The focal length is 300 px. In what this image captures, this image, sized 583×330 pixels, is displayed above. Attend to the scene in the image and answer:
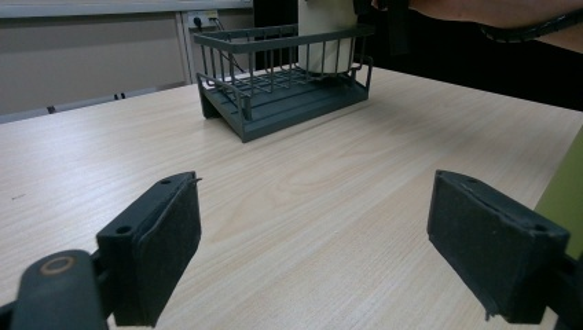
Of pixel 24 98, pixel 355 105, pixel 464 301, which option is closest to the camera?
pixel 464 301

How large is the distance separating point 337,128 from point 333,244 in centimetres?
19.3

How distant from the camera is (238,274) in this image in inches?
7.19

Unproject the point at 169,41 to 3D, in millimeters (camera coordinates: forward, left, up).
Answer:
(1555, 637, 646)

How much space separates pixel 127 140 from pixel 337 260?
275 mm

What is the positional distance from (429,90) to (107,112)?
1.668 ft

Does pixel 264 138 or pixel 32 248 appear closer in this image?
pixel 32 248

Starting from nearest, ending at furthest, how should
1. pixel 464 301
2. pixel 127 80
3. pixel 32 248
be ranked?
pixel 464 301 → pixel 32 248 → pixel 127 80

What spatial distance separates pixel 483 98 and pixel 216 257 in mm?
485

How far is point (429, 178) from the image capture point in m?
0.275

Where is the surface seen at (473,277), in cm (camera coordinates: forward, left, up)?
(7.6, -4.7, -2.9)

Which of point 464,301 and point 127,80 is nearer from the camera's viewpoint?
point 464,301

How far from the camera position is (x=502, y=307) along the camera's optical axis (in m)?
0.067

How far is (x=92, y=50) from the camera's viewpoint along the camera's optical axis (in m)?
1.357

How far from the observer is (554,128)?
0.375 metres

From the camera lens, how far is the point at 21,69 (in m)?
1.232

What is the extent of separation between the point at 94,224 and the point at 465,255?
238 millimetres

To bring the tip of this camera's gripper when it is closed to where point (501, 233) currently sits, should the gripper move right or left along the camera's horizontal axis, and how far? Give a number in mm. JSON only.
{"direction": "right", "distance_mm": 37}

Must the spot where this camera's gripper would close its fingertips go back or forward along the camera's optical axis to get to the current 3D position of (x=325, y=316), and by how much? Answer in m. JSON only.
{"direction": "forward", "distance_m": 0.046}

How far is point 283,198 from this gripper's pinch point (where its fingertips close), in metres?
0.137

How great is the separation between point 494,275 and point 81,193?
0.291 m

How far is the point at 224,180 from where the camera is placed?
270mm

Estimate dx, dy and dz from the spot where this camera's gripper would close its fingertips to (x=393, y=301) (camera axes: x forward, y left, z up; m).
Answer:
(0.053, -0.048, -0.069)

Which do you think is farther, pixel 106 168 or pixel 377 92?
pixel 377 92

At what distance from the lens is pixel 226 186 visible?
261 millimetres

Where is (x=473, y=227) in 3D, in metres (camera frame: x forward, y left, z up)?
(0.075, -0.046, -0.016)

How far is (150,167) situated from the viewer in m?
0.288
